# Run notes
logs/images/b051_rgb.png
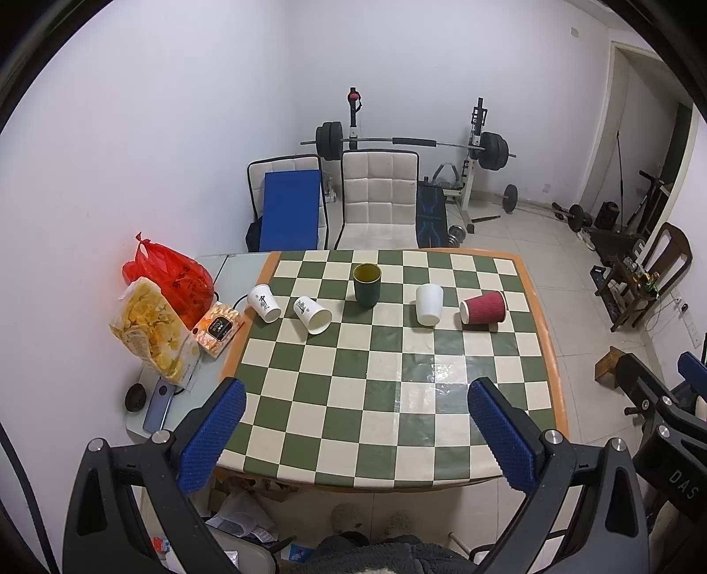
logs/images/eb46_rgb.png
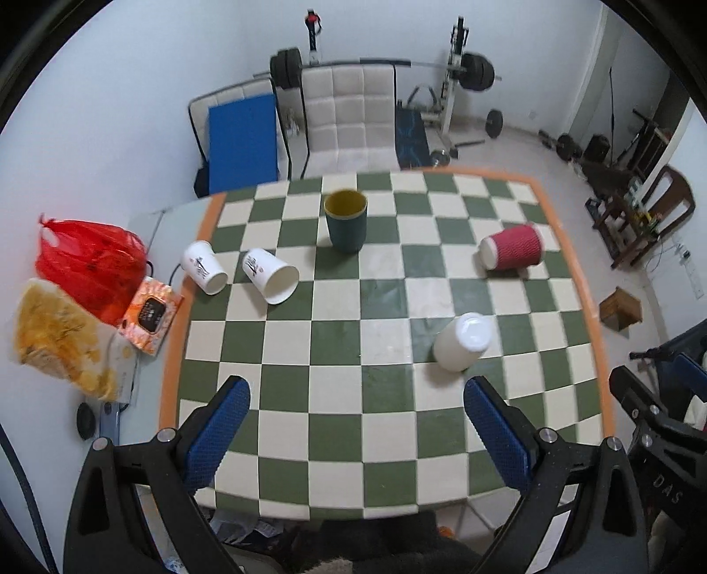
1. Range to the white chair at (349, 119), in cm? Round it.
around 101 cm
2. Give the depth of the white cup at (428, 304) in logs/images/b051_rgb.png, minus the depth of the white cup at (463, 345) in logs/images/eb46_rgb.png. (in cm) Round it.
33 cm
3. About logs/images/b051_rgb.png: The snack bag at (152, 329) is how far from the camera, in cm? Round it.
around 47 cm
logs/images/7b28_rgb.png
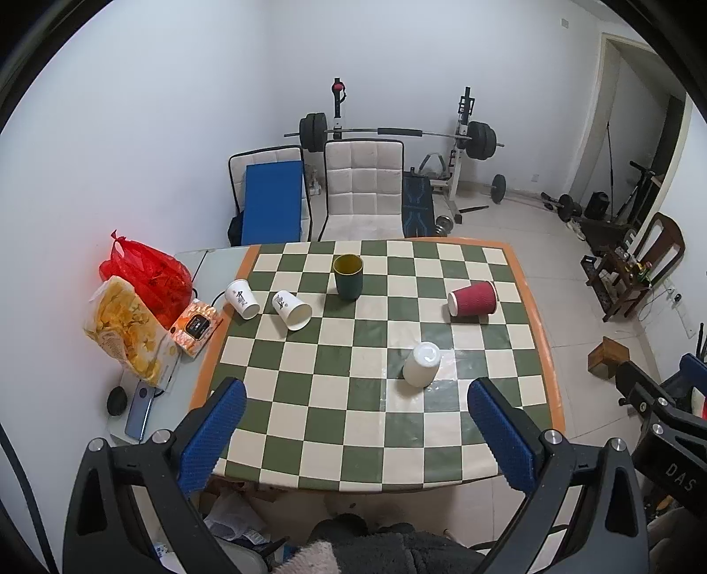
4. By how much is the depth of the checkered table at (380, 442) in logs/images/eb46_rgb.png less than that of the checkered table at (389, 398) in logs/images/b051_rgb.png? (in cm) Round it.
22 cm
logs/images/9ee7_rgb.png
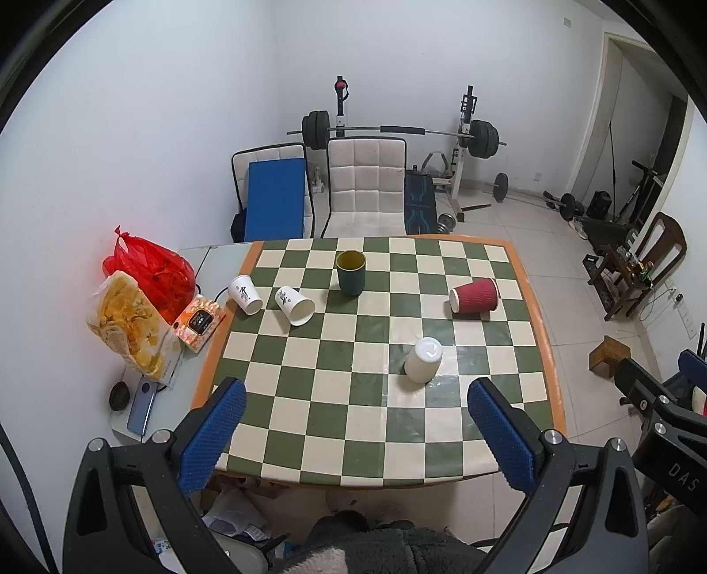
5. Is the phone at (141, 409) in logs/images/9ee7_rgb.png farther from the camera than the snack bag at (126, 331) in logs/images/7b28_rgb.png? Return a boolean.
true
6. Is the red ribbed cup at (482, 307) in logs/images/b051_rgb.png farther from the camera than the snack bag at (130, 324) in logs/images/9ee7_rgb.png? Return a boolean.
true
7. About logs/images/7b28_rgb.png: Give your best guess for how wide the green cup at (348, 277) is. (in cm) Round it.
around 7 cm
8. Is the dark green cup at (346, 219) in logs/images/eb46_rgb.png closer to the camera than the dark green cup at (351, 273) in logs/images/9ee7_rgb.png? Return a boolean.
true
